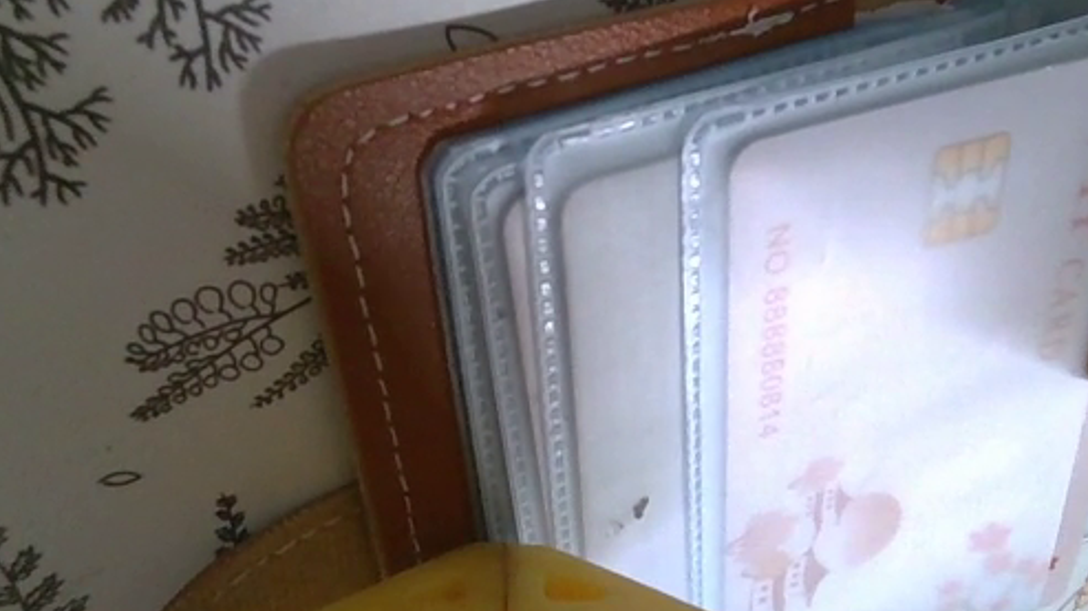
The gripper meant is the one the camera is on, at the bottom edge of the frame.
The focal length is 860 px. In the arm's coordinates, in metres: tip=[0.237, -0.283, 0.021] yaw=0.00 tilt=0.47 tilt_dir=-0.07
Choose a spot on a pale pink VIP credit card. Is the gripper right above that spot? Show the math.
Pale pink VIP credit card: at (934, 248)
Going straight down, the gripper lands at: (473, 537)
Error right in the picture ≈ 0.046 m
Error up in the picture ≈ 0.034 m
Picture right, in the arm's axes = (cos(yaw), sin(yaw)) = (cos(0.00), sin(0.00)) = (1.000, 0.000)
Picture up, in the arm's axes = (-sin(yaw), cos(yaw)) = (0.000, 1.000)
Move = error right * picture right + error up * picture up = 0.046 * (1.000, 0.000) + 0.034 * (0.000, 1.000) = (0.046, 0.034) m
New position = tip + move = (0.237, -0.283) + (0.046, 0.034) = (0.283, -0.249) m
Length of the move = sqrt(0.046^2 + 0.034^2) = 0.057 m
Lined up (within 0.02 m)? 0.057 >= 0.02, so no
